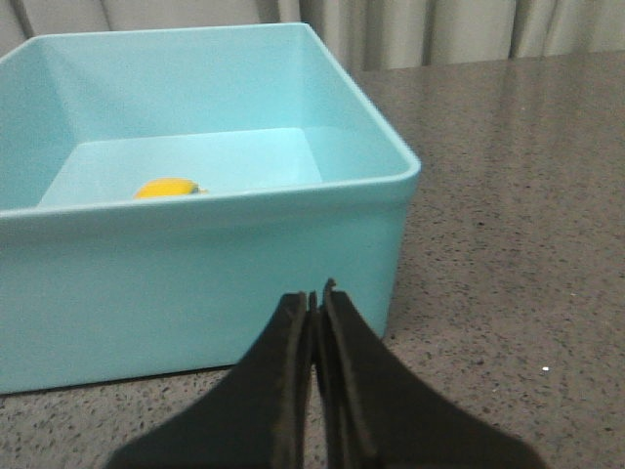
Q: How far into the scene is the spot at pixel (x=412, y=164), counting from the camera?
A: Its depth is about 190 millimetres.
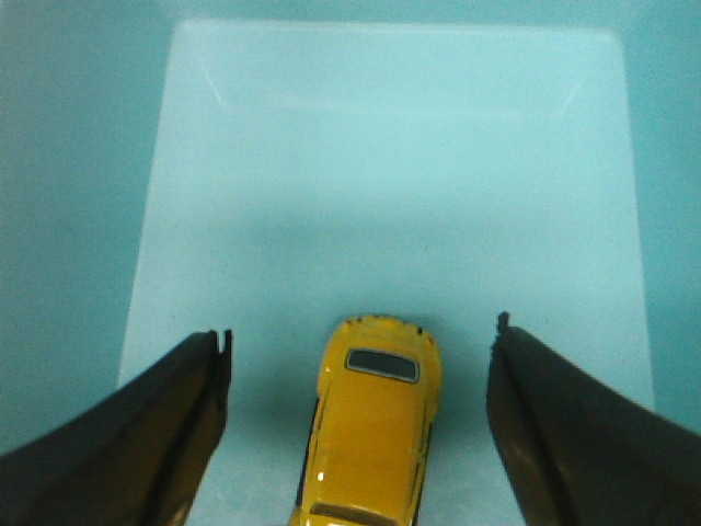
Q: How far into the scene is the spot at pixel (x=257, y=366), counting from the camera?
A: Its depth is about 226 millimetres.
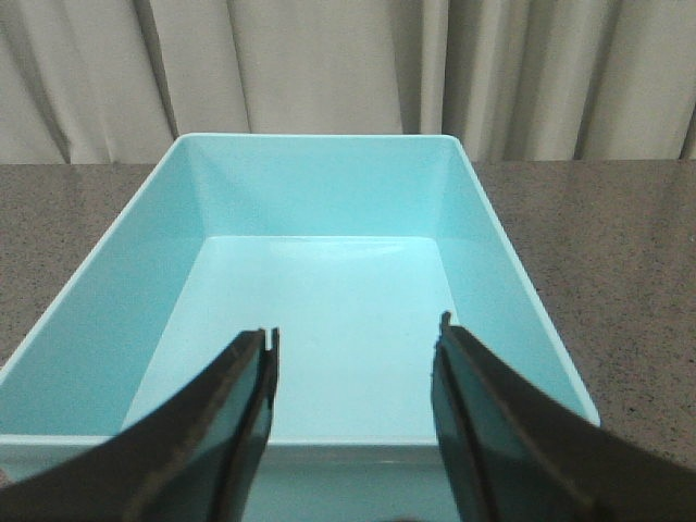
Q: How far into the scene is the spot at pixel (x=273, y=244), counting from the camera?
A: Its depth is about 493 millimetres.
